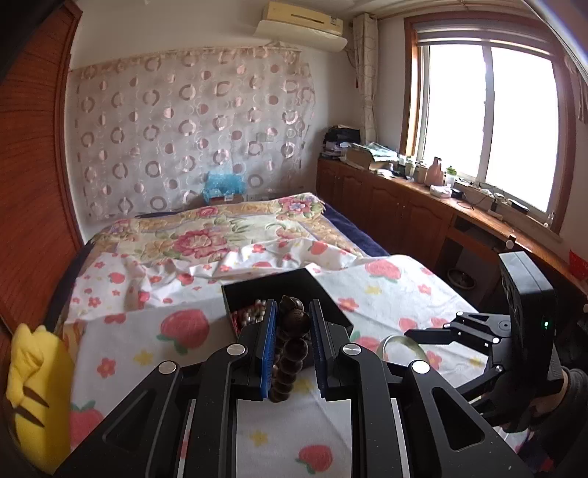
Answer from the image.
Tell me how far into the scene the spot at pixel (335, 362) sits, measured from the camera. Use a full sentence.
The depth of the spot at pixel (335, 362) is 0.074 m.
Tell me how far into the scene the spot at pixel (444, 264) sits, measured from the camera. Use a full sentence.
The depth of the spot at pixel (444, 264) is 1.317 m.
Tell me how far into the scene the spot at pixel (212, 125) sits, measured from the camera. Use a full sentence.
The depth of the spot at pixel (212, 125) is 1.637 m.
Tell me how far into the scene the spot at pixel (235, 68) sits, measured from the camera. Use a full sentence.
The depth of the spot at pixel (235, 68) is 1.429 m.
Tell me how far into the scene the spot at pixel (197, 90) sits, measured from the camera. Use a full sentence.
The depth of the spot at pixel (197, 90) is 1.405 m.
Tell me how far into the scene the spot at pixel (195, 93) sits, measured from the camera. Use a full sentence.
The depth of the spot at pixel (195, 93) is 1.418 m.
